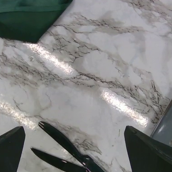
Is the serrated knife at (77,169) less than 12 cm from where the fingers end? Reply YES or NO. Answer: NO.
